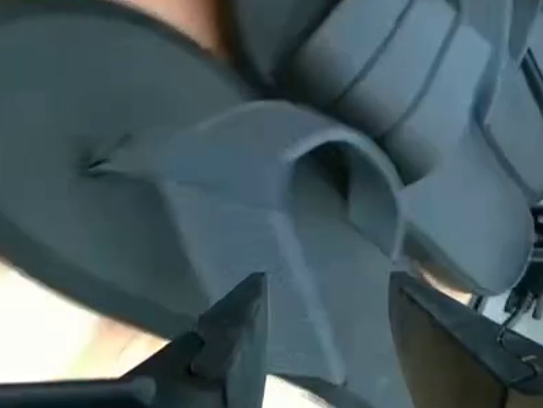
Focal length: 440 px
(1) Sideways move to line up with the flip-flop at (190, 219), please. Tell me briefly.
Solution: From here, 0.040 metres left.
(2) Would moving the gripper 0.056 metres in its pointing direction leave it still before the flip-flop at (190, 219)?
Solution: No
